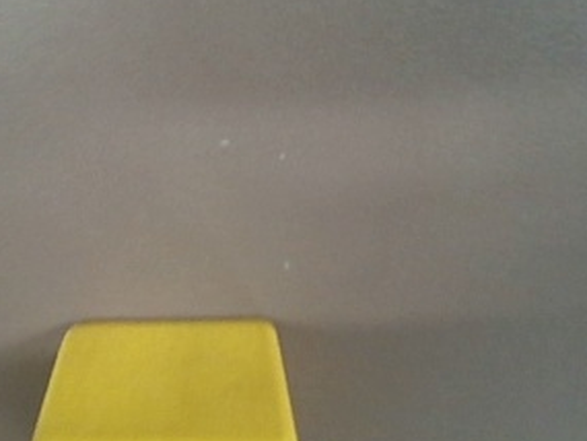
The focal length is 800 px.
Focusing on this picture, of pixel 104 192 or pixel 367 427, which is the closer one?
pixel 104 192

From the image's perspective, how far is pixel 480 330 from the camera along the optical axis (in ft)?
0.66

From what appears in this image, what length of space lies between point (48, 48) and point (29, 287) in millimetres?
56

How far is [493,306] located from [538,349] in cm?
1.8

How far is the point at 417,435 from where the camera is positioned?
0.21 meters

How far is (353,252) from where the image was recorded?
0.618 ft

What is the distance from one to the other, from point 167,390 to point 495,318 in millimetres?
84

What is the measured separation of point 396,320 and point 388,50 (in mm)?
65

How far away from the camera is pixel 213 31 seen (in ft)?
0.55

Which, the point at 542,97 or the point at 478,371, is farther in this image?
the point at 478,371

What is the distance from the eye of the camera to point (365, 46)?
6.75 inches

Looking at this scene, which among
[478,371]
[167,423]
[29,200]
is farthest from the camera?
[478,371]

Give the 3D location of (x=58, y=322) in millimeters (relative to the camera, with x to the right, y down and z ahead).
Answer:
(-56, 24, 185)

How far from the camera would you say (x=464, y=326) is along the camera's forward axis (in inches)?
7.83

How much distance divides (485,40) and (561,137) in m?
0.03

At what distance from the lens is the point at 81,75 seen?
165mm

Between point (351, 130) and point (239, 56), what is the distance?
0.03m

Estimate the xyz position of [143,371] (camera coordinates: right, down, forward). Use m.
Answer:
(-0.032, 0.032, 0.168)

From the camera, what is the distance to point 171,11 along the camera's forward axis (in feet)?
0.54

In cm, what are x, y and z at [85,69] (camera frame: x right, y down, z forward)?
(-4.4, -3.2, 16.5)

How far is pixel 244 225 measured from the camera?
18.2 centimetres

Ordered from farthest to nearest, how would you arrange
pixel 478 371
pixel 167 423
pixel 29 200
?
pixel 478 371, pixel 29 200, pixel 167 423

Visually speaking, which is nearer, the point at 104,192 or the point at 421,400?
the point at 104,192
